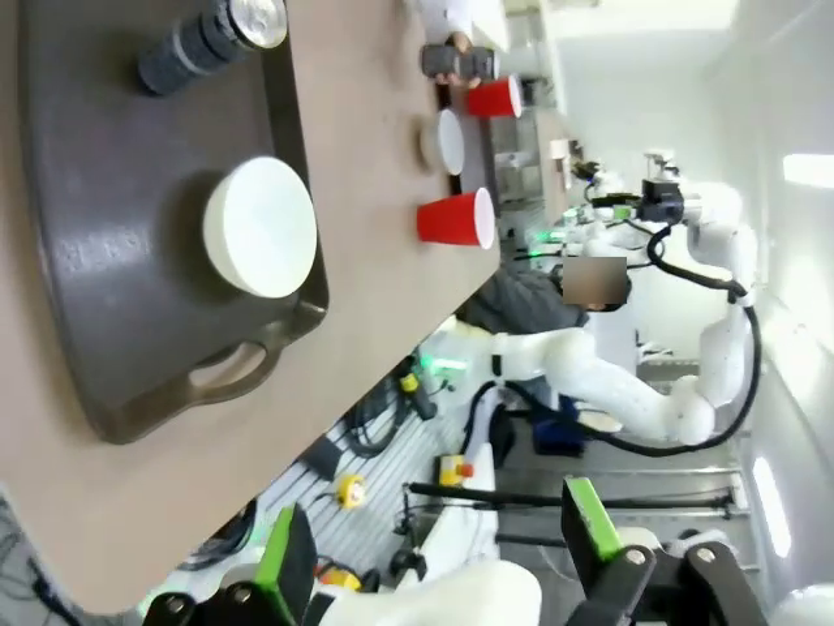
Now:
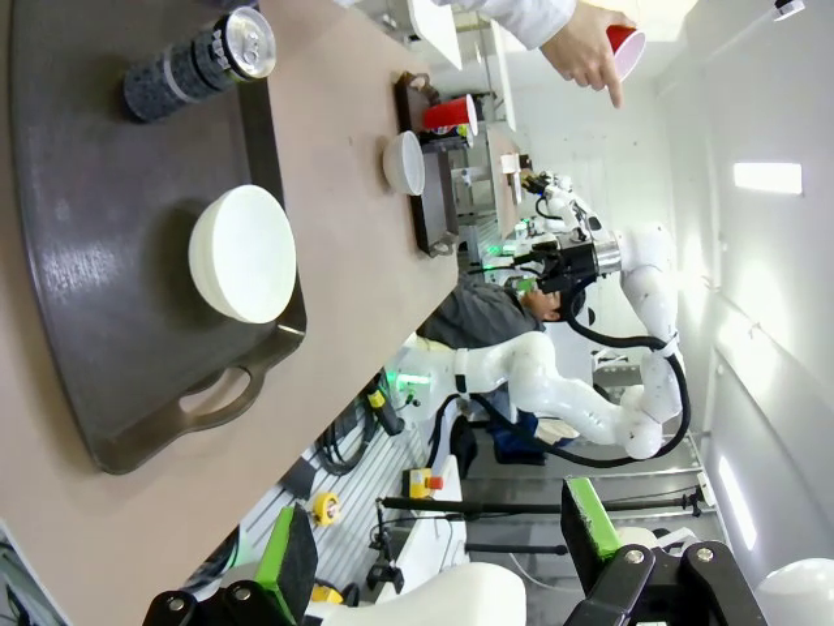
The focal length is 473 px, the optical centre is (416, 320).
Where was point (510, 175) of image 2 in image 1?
[559, 161]
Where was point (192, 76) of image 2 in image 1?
[200, 47]
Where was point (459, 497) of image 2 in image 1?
[491, 486]
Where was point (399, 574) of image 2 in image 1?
[422, 561]
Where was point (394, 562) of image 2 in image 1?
[418, 549]
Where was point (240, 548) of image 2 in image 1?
[255, 528]
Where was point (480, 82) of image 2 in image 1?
[529, 67]
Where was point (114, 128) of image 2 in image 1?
[127, 101]
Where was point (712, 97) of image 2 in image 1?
[762, 88]
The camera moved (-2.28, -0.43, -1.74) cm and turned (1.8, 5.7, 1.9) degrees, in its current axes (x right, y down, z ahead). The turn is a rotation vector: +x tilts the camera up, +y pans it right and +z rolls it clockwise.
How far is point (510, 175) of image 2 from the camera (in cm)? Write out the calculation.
In image 1: (559, 161)
Lens distortion: too large to triangulate
Depth by eye ≈ 291.7 cm
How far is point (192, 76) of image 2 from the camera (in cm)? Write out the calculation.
In image 1: (200, 47)
Lens distortion: too large to triangulate
Depth by eye ≈ 25.2 cm
